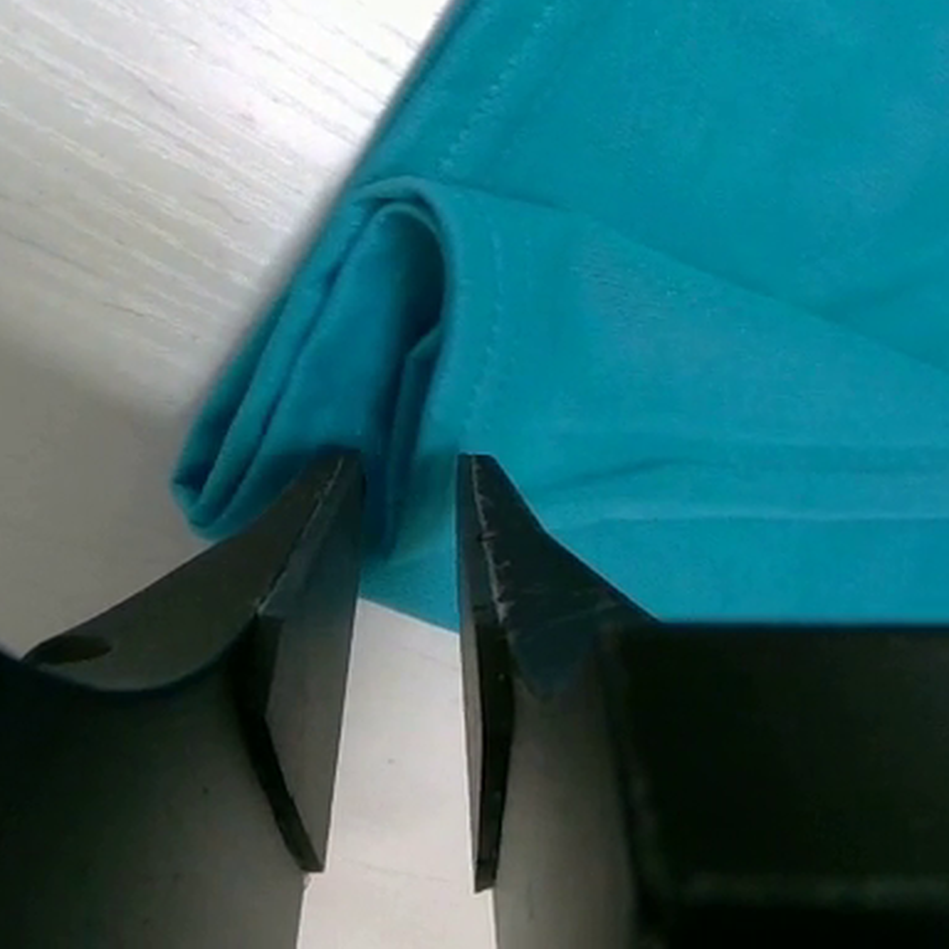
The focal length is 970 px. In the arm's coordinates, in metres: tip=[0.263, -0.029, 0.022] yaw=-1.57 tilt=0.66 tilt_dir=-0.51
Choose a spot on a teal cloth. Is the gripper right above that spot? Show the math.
Teal cloth: pixel (782, 134)
Spot straight below the gripper: (387, 450)
Offset right in the image: about 0.073 m
Offset up in the image: about 0.048 m
Image right, in the arm's axes = (cos(yaw), sin(yaw)) = (cos(-1.57), sin(-1.57)) = (0.001, -1.000)
Image up, in the arm's axes = (-sin(yaw), cos(yaw)) = (1.000, 0.001)
Move = offset right * image right + offset up * image up = 0.073 * (0.001, -1.000) + 0.048 * (1.000, 0.001) = (0.048, -0.073) m
Goal = tip + move = (0.263, -0.029) + (0.048, -0.073) = (0.311, -0.102) m
Distance to move = sqrt(0.048^2 + (-0.073)^2) = 0.087 m
Lined up (within 0.02 m)? 0.087 >= 0.02, so no
